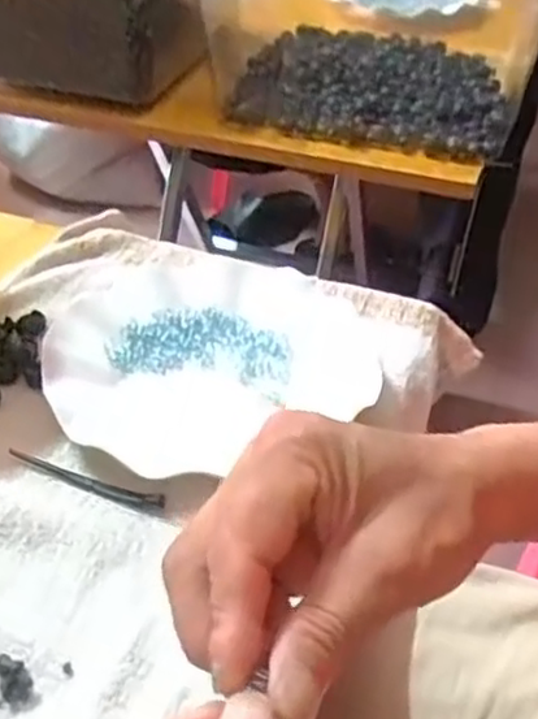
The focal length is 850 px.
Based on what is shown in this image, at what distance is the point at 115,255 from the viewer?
601mm

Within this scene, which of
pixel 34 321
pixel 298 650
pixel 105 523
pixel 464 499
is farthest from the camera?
pixel 34 321

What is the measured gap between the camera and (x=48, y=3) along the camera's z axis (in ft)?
2.454

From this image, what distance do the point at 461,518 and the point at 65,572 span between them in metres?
0.205

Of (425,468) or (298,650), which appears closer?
(298,650)

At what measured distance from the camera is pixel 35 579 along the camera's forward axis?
1.285 feet

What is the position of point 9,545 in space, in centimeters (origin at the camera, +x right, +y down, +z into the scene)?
(-12.4, 8.9, 40.5)

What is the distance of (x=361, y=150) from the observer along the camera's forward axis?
29.74 inches

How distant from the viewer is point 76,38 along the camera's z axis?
2.530 feet

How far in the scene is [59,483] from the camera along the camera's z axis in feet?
1.430

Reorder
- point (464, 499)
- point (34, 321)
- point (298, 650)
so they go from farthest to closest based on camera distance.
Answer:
1. point (34, 321)
2. point (464, 499)
3. point (298, 650)

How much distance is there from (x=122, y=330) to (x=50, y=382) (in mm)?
61

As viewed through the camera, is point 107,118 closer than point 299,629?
No

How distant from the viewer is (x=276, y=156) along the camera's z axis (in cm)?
76.4

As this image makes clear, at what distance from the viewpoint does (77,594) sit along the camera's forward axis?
0.388 metres

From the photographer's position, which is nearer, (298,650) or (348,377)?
(298,650)

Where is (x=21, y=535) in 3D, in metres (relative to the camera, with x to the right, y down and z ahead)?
(-0.119, 0.085, 0.408)

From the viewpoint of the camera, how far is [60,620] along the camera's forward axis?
37.7 cm

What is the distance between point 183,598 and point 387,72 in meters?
0.680

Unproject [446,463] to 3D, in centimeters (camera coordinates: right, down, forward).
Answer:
(6.0, 3.5, 28.6)

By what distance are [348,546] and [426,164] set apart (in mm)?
537

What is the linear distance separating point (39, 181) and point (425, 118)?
980 mm
